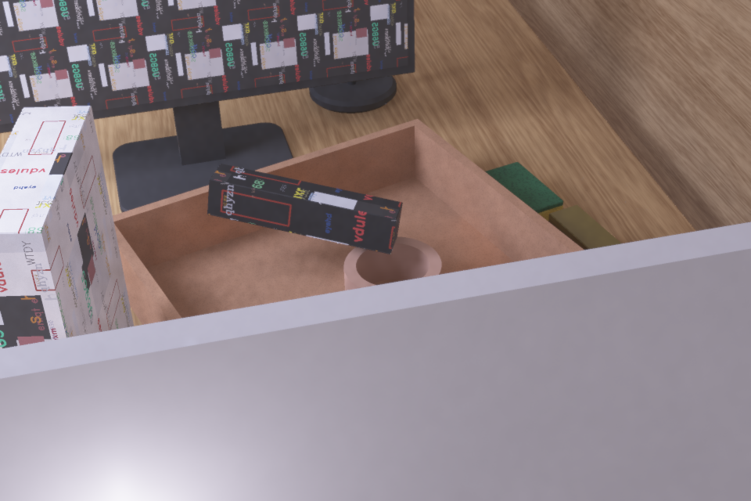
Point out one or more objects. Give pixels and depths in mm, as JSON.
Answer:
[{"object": "box", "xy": [304, 208], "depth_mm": 1214}]

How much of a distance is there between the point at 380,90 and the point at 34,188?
0.772m

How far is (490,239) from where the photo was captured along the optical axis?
1323 mm

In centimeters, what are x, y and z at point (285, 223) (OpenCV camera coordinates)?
(-9.4, -2.8, 122.8)

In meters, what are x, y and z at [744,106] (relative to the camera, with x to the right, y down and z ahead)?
(0.417, -0.162, 1.329)

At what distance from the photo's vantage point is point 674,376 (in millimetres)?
592

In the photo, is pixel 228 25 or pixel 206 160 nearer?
pixel 228 25

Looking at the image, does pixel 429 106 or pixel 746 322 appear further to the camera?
pixel 429 106

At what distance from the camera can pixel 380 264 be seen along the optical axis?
1257 mm

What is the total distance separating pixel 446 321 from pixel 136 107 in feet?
3.071

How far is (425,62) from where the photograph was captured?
5.560 ft

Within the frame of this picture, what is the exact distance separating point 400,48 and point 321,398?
94.8 cm

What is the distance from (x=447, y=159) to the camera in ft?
4.430

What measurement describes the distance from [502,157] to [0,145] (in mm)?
654

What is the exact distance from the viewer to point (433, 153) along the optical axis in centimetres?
137.6

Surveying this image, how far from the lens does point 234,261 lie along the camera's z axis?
1308 millimetres

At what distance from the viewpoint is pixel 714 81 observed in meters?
1.388

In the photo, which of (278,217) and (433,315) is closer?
(433,315)
